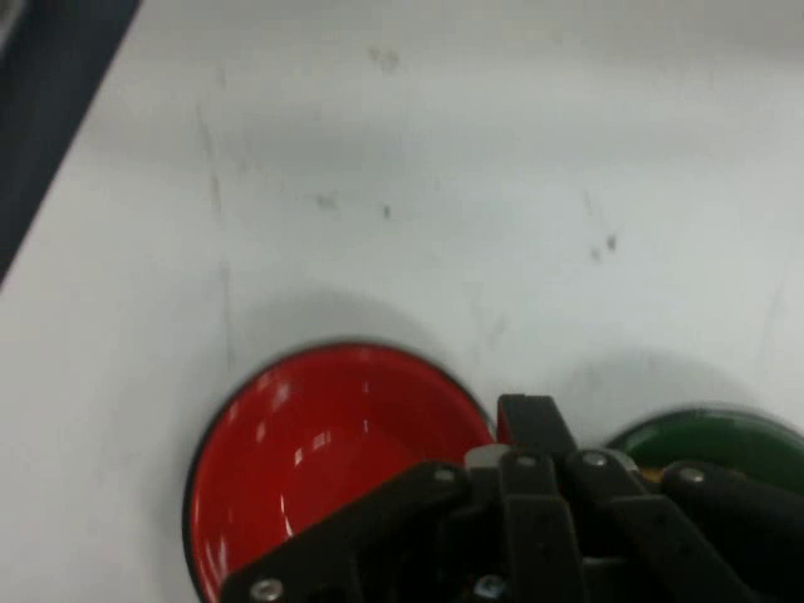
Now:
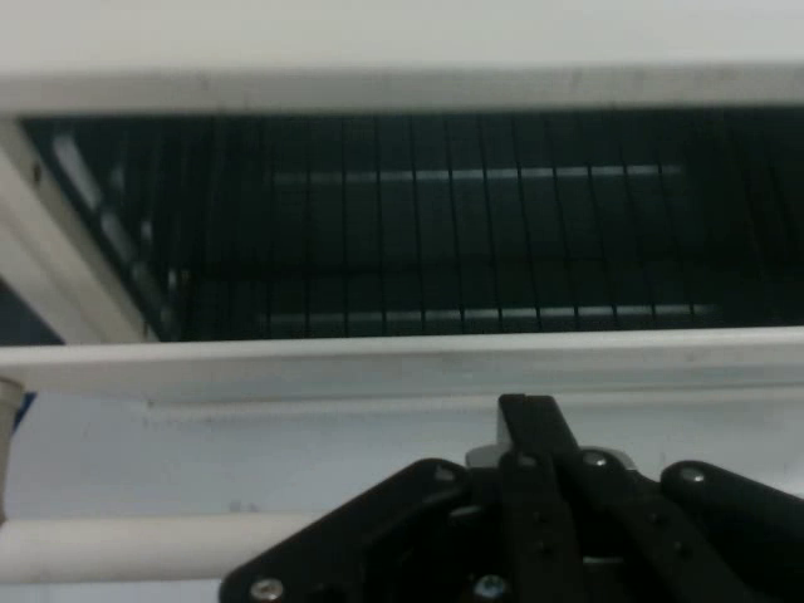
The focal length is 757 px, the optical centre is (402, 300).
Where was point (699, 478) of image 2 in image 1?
on the gripper
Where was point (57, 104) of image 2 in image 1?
out of view
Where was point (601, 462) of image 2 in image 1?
on the gripper
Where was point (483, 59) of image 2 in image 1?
out of view
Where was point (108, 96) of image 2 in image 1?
out of view
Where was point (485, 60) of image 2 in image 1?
out of view
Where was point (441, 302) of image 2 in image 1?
out of view
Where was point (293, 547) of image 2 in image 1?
on the gripper
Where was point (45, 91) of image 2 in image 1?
out of view
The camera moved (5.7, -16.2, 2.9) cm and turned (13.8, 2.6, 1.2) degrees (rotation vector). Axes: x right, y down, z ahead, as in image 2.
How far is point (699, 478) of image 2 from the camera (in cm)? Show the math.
Match in image 1: it moves with the camera, so can't triangulate
Estimated depth ≈ 13.4 cm
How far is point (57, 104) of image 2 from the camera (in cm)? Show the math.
Match in image 1: out of view, so can't triangulate
Estimated depth ≈ 20.2 cm
